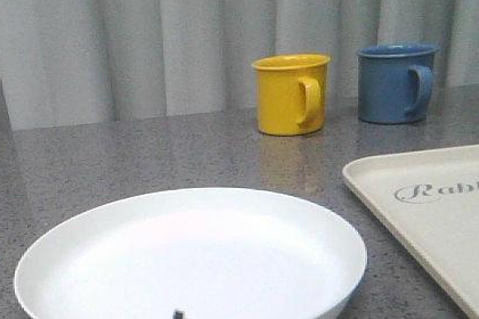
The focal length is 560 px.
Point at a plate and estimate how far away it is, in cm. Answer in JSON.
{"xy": [193, 273], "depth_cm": 31.7}
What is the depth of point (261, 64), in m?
0.580
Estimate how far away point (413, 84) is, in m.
0.541
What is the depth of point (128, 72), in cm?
70.0
